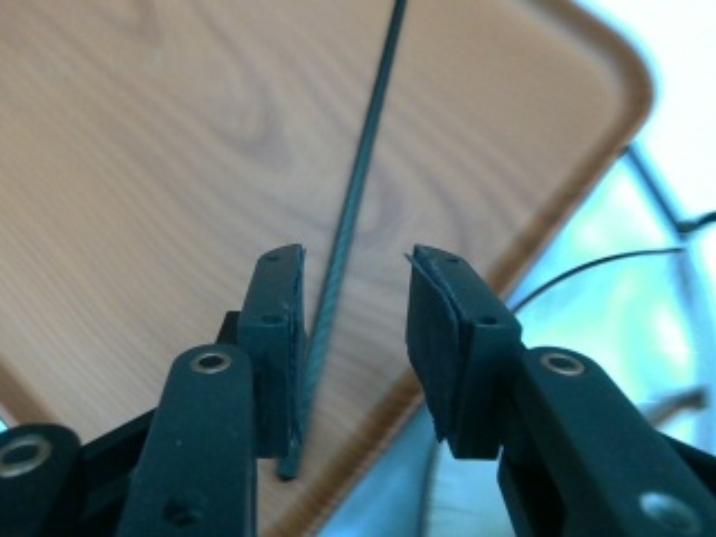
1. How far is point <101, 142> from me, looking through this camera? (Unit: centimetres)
16.7 centimetres
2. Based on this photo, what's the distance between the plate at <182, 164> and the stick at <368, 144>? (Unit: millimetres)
69 millimetres
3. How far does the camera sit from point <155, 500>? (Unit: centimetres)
4.7 centimetres
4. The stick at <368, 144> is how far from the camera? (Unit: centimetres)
18.5 centimetres
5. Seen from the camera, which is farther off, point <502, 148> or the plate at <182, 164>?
Point <502, 148>
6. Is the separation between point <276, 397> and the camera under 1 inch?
No
